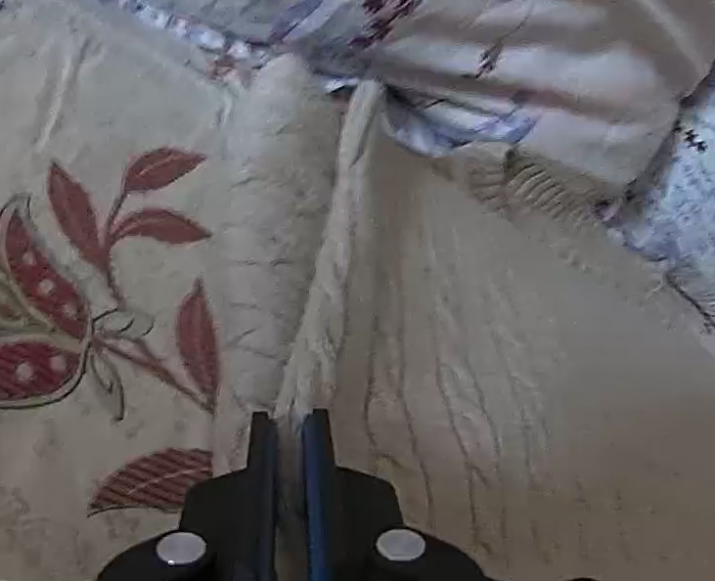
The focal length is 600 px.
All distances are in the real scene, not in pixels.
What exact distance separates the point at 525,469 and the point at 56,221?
0.165m

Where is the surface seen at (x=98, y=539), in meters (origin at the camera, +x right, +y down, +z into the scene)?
(-0.051, 0.051, 0.106)

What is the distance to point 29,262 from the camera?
0.131 m

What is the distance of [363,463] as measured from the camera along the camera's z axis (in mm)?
154

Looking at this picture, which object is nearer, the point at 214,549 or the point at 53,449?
the point at 214,549

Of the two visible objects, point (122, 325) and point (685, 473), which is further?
point (685, 473)

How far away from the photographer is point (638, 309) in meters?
0.350

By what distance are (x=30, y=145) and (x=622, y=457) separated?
0.255 metres

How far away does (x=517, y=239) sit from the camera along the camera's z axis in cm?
28.9

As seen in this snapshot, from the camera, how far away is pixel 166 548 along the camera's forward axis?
0.073 metres

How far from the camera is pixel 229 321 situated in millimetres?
157

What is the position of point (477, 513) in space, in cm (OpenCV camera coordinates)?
(3.7, 6.6, 16.8)

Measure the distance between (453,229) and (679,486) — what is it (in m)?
0.175

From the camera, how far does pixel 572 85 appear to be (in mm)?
268

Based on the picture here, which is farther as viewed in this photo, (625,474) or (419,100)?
(419,100)

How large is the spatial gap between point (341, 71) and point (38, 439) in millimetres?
202

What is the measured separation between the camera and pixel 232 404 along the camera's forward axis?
0.467 ft

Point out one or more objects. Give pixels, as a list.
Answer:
- cream cable-knit sweater [538, 389]
